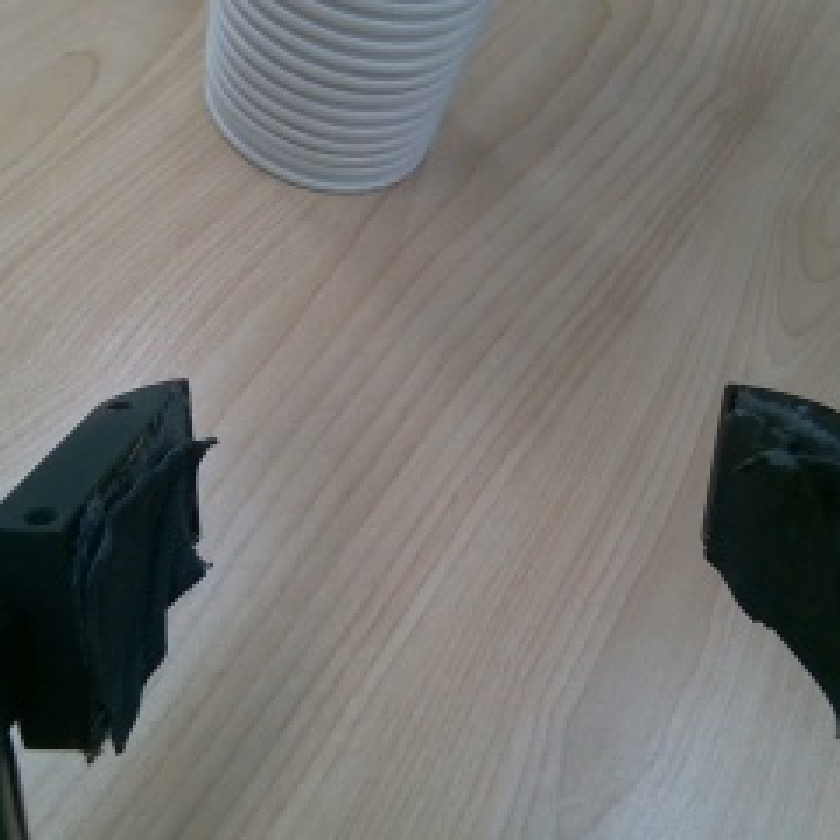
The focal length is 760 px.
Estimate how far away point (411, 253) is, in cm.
22.2
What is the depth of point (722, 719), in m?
0.181
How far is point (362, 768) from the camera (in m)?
0.157
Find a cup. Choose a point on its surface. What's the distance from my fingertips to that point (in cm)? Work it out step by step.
Where the fingertips would meet: at (445, 433), depth ≈ 11.2 cm
Cup: at (334, 71), depth ≈ 19.0 cm
Forward = object depth - fingertip depth = 19.0 - 11.2 = 7.8 cm
Right of the fingertips ≈ -2.1 cm
Down from the fingertips ≈ -8.9 cm
Straight-line distance = √(forward² + right² + down²) = √(7.8² + (-2.1)² + (-8.9)²) = 12.0 cm
